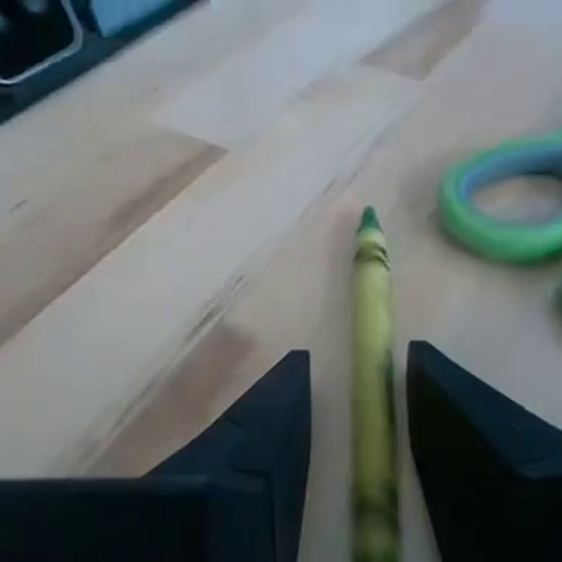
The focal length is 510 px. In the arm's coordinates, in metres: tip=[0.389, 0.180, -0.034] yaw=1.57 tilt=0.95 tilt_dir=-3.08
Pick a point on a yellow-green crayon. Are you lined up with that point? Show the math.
Yellow-green crayon: pixel (372, 352)
Where the gripper would land, going straight down: (358, 367)
Gap right in the image ≈ 0.003 m
Gap up in the image ≈ 0.002 m
Image right, in the arm's axes = (cos(yaw), sin(yaw)) = (cos(1.57), sin(1.57)) = (0.001, 1.000)
Image up, in the arm's axes = (-sin(yaw), cos(yaw)) = (-1.000, 0.001)
Move = gap right × image right + gap up × image up = 0.003 × (0.001, 1.000) + 0.002 × (-1.000, 0.001) = (-0.002, 0.003) m
Goal = tip + move = (0.389, 0.180) + (-0.002, 0.003) = (0.387, 0.183) m
Length of the move = √((-0.002)² + 0.003²) = 0.004 m
Lined up (within 0.02 m)? 0.004 < 0.02, so yes
